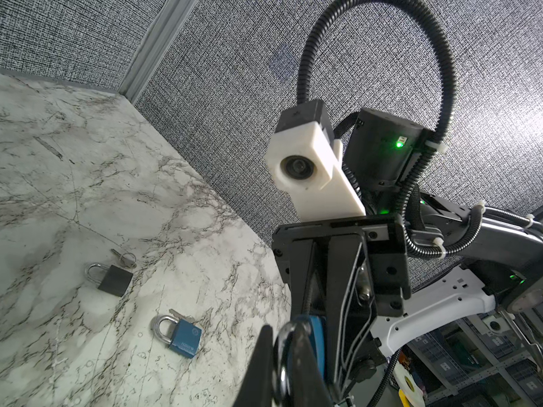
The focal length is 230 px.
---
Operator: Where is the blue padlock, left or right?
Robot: left
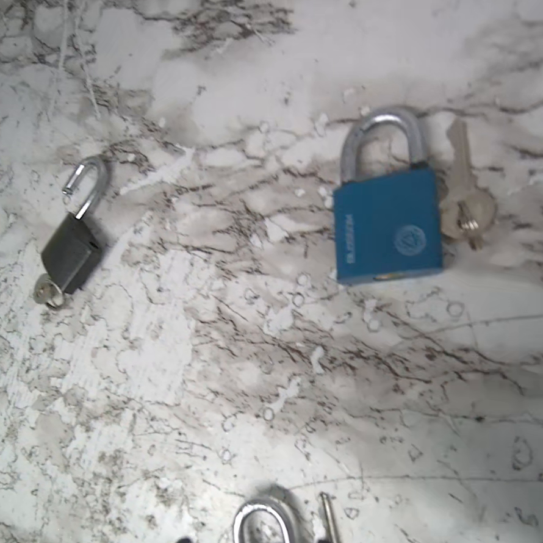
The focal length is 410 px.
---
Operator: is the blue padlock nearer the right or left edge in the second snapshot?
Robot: right
